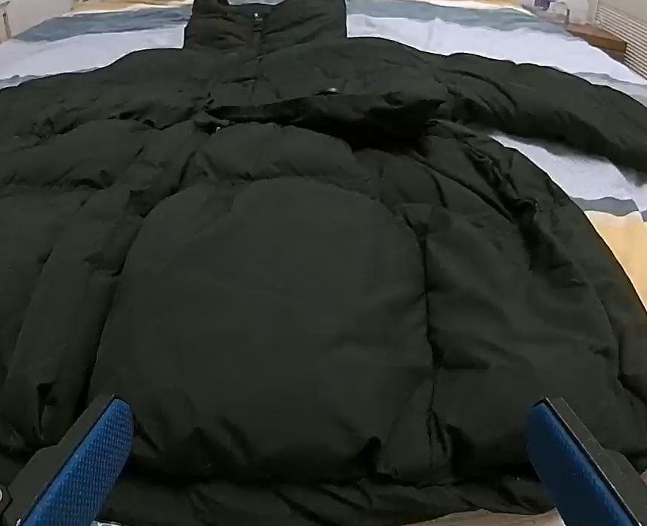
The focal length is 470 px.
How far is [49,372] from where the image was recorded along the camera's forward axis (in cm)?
18.3

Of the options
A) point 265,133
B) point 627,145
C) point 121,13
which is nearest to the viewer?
point 265,133

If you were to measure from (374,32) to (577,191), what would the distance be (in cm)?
61.3

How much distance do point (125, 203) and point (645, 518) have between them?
278mm

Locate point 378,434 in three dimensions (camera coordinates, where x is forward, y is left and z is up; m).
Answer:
(0.176, -0.022, -0.068)

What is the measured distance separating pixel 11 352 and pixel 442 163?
1.063 ft

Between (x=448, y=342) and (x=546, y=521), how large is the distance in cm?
10.8

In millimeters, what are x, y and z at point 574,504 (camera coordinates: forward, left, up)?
(76, -51, -49)

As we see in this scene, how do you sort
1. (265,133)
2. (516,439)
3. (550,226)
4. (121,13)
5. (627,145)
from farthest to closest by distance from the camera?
(121,13) > (627,145) > (265,133) > (550,226) > (516,439)

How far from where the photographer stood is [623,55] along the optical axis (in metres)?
1.47

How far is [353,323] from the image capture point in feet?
0.69

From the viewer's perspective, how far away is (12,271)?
0.22m

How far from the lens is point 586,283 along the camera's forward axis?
8.85 inches

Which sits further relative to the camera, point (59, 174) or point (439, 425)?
point (59, 174)

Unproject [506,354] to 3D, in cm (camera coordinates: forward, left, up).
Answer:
(19.1, -8.0, -4.0)

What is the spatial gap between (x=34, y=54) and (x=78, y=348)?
3.594 ft

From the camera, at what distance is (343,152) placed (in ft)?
1.03

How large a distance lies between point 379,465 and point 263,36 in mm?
675

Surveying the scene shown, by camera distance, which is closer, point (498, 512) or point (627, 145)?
point (498, 512)

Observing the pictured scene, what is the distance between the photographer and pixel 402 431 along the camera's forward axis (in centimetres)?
18.4

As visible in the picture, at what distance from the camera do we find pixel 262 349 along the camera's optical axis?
7.59 inches

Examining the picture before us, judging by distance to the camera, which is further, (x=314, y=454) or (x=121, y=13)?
(x=121, y=13)

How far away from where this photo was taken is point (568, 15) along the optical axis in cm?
155.6
